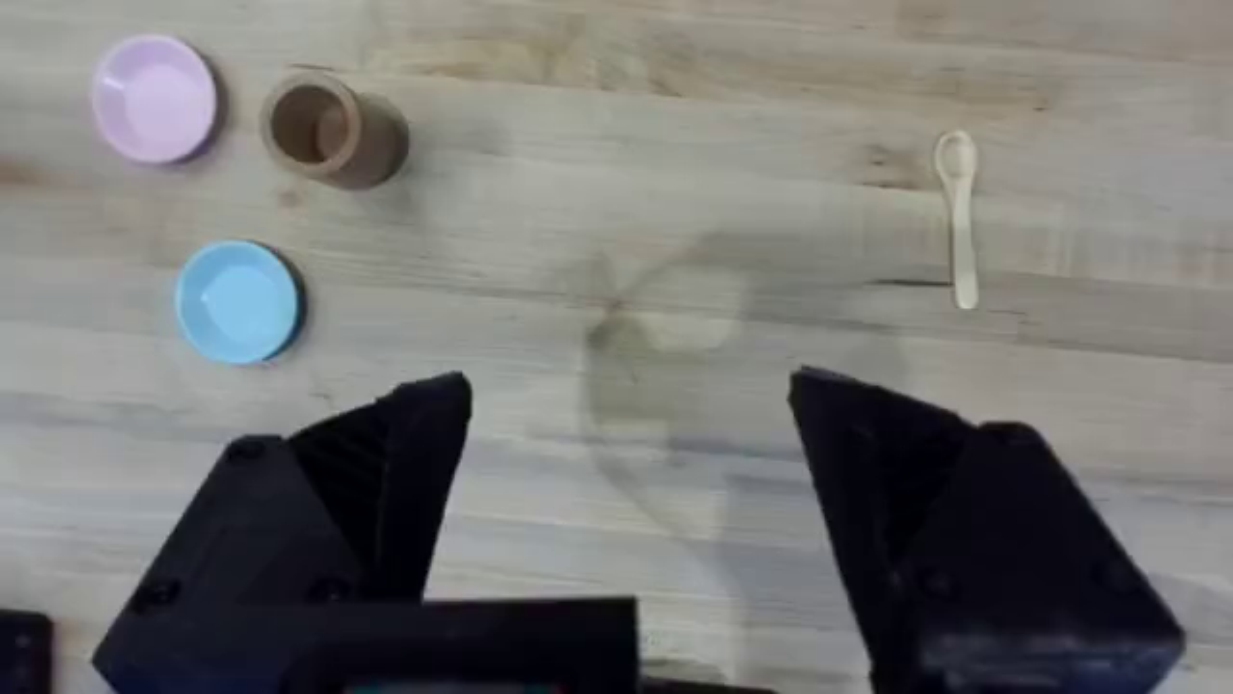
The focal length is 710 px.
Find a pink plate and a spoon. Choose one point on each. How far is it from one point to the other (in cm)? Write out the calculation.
Pink plate: pixel (151, 93), depth: about 44.5 cm
Spoon: pixel (956, 160), depth: about 44.2 cm
Gap in the image plane: about 51.0 cm
Depth gap = 44.5 - 44.2 = 0.3 cm
Distance = sqrt(gap in the image plane^2 + depth gap^2) = sqrt(51.0^2 + 0.3^2) = 51.0 cm
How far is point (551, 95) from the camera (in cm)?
44.5
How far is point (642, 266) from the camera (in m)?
0.452
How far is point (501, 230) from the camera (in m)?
0.452
